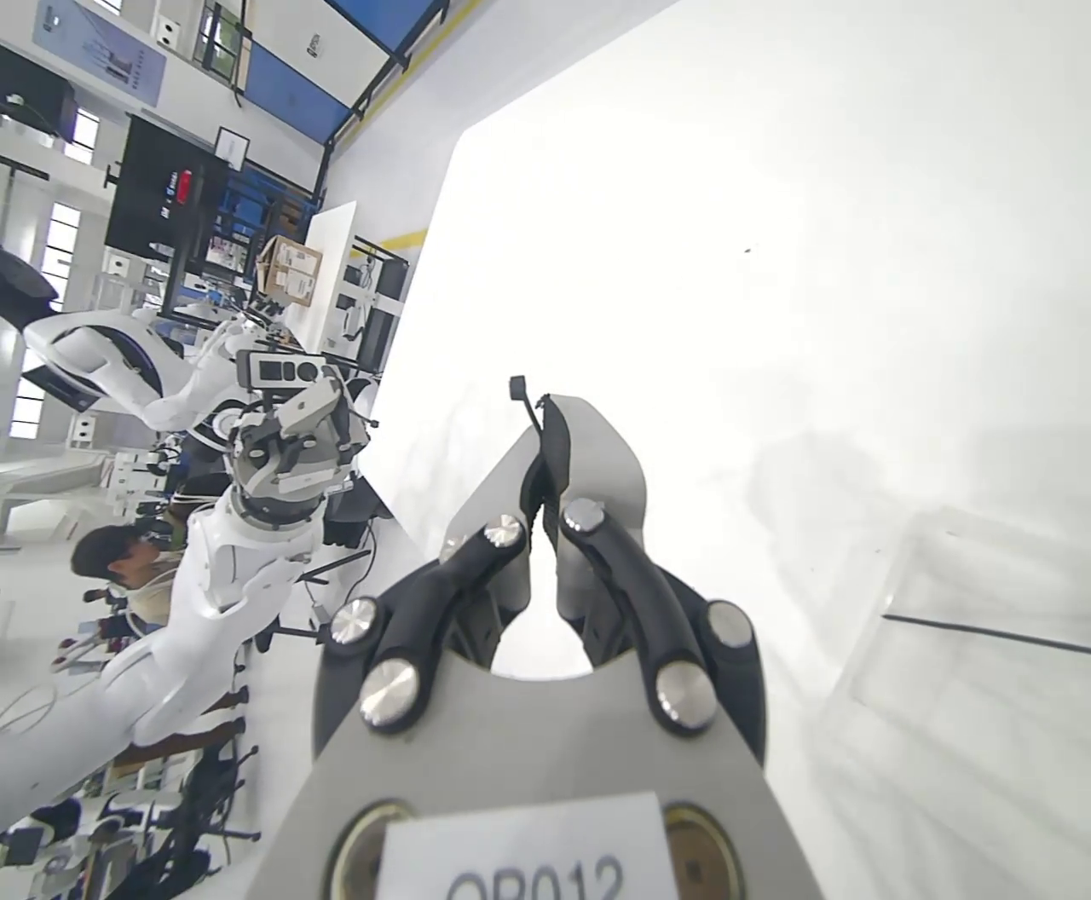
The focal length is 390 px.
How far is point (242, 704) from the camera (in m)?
3.723
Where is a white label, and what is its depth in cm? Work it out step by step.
Position in the image: (603, 848)
Edge pixels: (383, 846), (666, 846)
Span in pixels = 666 - 383 = 283 px
True span ≈ 3.3 cm
Depth = focal length × true span / span in pixels = 390 × 3.3 / 283 = 4.5 cm
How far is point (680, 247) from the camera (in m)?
0.282
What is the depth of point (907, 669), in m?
0.164
